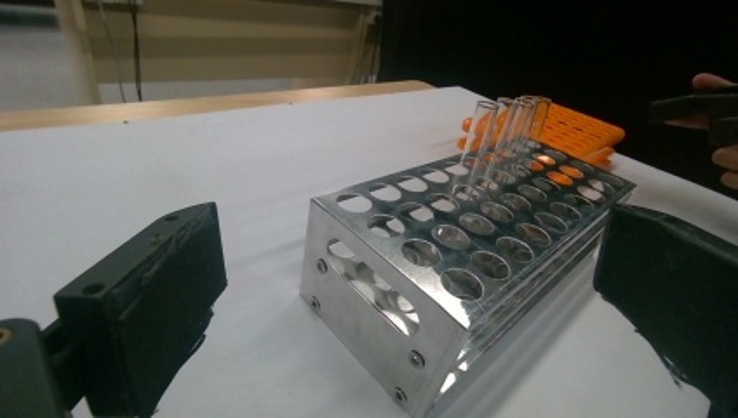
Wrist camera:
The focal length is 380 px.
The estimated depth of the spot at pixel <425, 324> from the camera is 161 millimeters.
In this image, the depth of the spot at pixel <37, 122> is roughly 377 millimeters.
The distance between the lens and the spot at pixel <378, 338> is 188 millimeters.
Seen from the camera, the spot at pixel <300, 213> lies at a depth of 310 millimeters.
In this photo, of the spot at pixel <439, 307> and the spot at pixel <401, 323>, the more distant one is the spot at pixel <401, 323>.
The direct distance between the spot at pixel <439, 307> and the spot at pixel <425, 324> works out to 13 millimeters.
